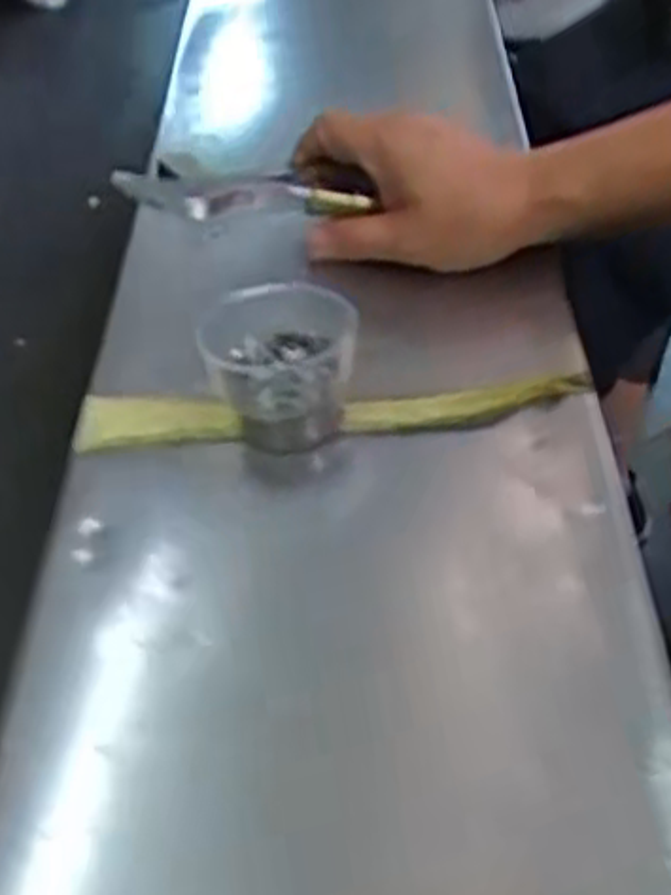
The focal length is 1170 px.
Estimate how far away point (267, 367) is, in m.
0.473
